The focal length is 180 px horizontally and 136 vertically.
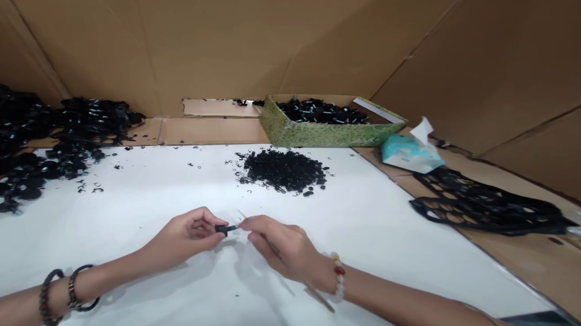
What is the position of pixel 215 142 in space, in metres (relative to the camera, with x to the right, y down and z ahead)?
(-0.190, -0.073, 0.446)

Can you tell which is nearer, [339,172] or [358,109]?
[339,172]

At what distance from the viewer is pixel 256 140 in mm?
509

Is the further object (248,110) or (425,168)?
(248,110)

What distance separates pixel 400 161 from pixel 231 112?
19.55 inches

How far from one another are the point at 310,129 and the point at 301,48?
11.81 inches

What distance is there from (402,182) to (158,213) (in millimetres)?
534

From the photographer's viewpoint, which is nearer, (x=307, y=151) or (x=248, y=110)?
(x=307, y=151)

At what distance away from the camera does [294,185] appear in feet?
1.331

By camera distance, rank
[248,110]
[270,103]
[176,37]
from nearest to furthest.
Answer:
[176,37] → [270,103] → [248,110]

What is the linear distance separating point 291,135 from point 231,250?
1.148 feet

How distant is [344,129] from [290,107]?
0.171 meters

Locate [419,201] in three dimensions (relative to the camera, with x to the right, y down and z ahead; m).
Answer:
(0.235, 0.099, 0.490)

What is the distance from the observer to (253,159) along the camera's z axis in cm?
42.0

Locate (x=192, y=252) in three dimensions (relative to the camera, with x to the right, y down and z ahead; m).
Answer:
(-0.111, 0.143, 0.195)

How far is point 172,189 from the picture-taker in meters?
0.301

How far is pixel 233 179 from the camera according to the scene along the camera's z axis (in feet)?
1.210

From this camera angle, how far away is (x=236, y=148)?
0.457m

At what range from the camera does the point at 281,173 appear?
0.406 meters

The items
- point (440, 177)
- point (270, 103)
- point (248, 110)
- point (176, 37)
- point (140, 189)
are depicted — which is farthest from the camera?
point (248, 110)

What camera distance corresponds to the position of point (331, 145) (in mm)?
568

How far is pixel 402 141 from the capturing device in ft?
1.923

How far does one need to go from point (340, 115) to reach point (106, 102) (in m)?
0.642
